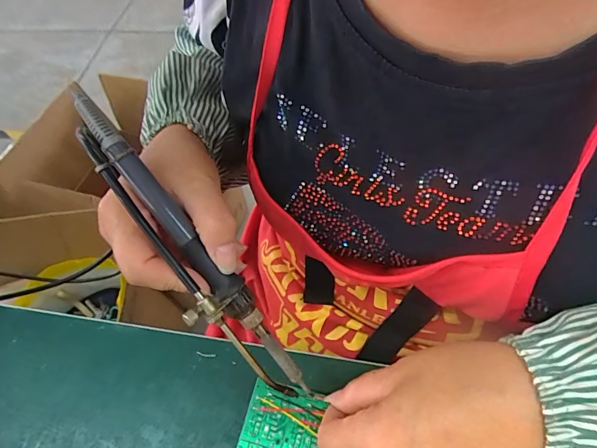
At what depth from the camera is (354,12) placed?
0.597 feet

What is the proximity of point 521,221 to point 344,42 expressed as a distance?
12.4 cm

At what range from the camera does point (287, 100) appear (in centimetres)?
22.8

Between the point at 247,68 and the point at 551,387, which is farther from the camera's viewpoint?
the point at 247,68

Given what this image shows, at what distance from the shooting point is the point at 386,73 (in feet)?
0.613

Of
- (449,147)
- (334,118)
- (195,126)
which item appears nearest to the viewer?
(449,147)

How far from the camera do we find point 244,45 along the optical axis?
10.06 inches

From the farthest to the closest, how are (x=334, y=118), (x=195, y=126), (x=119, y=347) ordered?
(x=119, y=347) → (x=195, y=126) → (x=334, y=118)

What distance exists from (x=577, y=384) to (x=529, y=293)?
0.179 feet

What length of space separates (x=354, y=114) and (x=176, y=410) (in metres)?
0.243

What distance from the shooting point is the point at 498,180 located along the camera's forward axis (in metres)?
0.192

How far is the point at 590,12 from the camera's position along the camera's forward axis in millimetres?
140

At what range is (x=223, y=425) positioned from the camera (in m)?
0.284

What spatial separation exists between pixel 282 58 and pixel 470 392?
19.3 cm

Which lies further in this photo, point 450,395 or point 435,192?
point 435,192

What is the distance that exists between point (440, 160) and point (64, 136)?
3.733 feet

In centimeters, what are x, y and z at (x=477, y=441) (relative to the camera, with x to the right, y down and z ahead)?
(7.2, 8.7, 16.1)

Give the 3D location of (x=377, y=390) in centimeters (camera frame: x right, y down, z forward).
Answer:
(4.0, 8.4, 20.3)

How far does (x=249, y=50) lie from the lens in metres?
0.254

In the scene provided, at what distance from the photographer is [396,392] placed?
0.180 meters

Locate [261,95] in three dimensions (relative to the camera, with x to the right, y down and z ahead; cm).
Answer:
(-2.3, -8.0, 24.2)

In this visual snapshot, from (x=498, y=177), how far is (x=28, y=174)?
1.062 m

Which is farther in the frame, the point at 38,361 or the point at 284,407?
the point at 38,361
